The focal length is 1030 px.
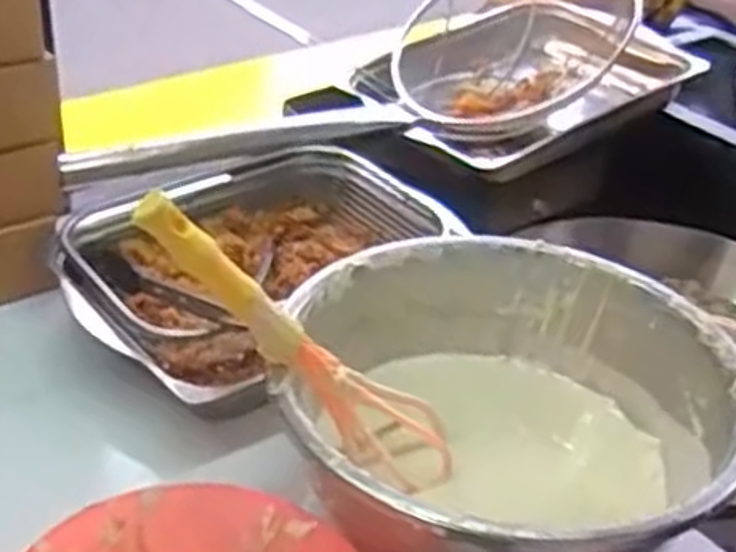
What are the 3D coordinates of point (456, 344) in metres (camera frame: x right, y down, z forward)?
(0.064, 0.053, 0.782)

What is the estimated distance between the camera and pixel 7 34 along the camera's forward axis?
2.505 feet

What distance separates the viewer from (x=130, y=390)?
82.2cm

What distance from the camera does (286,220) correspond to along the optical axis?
3.138 feet

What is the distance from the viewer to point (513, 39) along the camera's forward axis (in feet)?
4.043

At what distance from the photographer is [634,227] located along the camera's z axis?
109.1cm

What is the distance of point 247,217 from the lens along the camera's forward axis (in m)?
0.945

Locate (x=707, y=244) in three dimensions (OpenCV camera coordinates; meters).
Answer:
(0.337, -0.028, 1.064)

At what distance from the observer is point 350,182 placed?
0.950 metres

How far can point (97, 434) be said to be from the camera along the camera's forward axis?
0.804 meters

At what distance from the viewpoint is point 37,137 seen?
0.821m
